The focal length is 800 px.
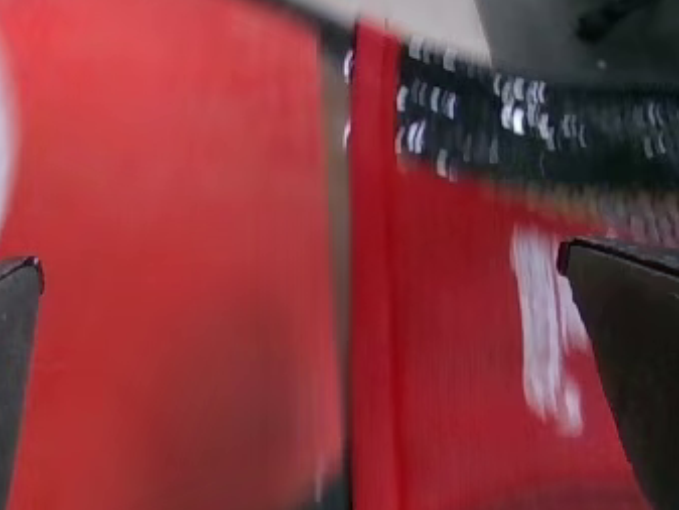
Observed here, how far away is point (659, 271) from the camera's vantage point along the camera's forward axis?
0.09 m

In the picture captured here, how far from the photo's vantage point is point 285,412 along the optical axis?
0.14 metres

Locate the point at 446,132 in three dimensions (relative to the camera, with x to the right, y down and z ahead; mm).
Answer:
(24, -28, 184)

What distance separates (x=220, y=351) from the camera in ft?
0.46

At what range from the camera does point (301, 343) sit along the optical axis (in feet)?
0.48

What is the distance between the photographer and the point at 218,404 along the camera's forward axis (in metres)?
0.14

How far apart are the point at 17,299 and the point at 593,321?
0.07 meters

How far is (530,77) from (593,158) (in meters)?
0.03

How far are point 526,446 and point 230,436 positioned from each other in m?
0.05

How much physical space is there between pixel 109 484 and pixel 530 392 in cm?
7.6

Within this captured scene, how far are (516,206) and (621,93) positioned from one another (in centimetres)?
5.0

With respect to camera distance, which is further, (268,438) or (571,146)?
(571,146)

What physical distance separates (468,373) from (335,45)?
8.9 centimetres

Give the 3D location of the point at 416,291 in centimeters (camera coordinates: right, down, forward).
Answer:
(1.4, 0.7, 15.8)

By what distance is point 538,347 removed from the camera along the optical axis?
0.16 m

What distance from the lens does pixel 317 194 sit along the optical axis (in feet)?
0.56

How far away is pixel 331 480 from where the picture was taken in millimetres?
136

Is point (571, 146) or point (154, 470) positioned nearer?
point (154, 470)

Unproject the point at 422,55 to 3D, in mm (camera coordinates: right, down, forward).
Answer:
(20, -49, 196)

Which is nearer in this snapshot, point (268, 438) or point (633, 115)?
point (268, 438)

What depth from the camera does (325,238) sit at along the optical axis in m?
0.16
